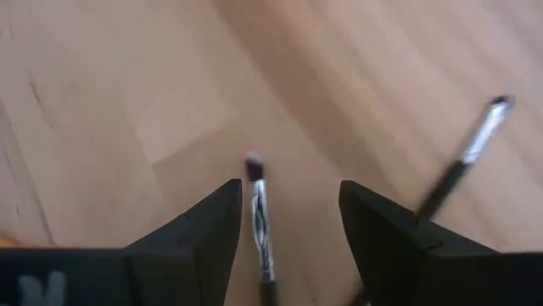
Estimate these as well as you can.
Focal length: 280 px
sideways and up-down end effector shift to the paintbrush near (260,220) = 1.4cm to the left, 1.2cm down
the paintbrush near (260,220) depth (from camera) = 11.8cm
